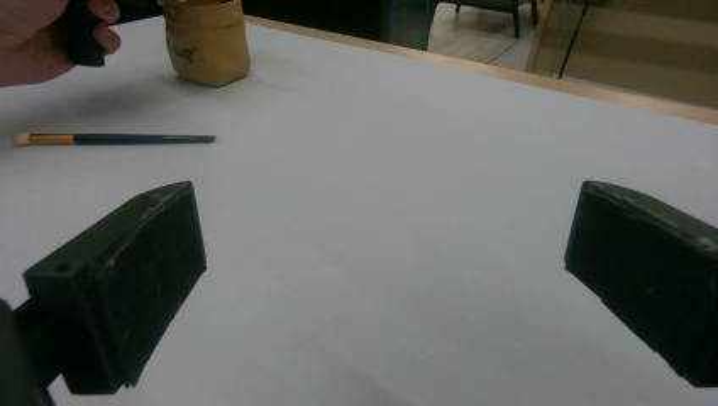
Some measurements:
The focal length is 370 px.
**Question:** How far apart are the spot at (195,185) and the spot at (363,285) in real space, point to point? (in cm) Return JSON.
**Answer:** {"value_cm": 14.2}

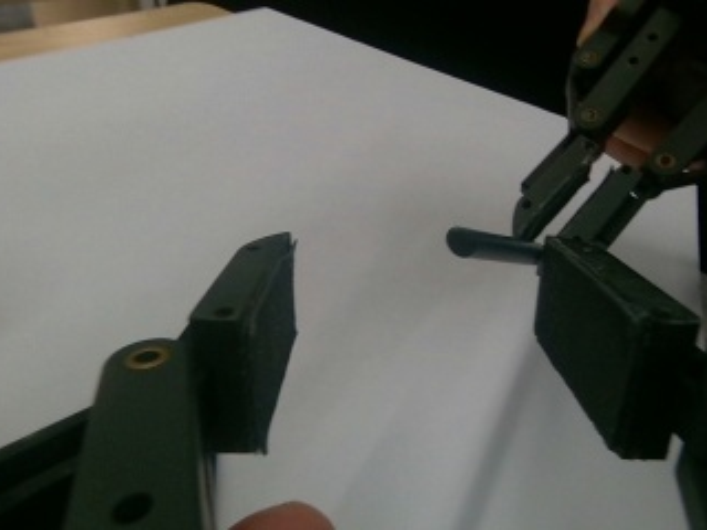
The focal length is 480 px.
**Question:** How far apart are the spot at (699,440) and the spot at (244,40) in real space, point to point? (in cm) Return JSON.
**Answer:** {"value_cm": 50.3}

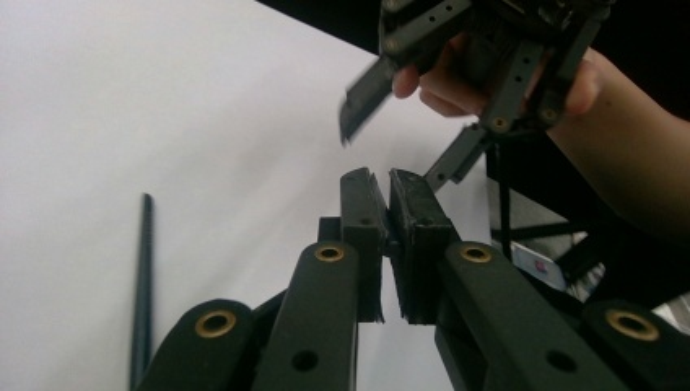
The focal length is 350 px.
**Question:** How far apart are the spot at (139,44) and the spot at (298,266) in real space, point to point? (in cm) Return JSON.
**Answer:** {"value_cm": 33.9}

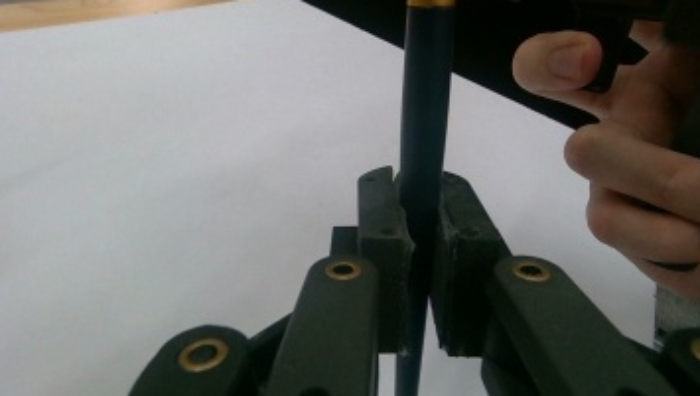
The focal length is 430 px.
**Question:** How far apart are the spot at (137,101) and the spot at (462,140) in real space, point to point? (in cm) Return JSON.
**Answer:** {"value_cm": 26.1}

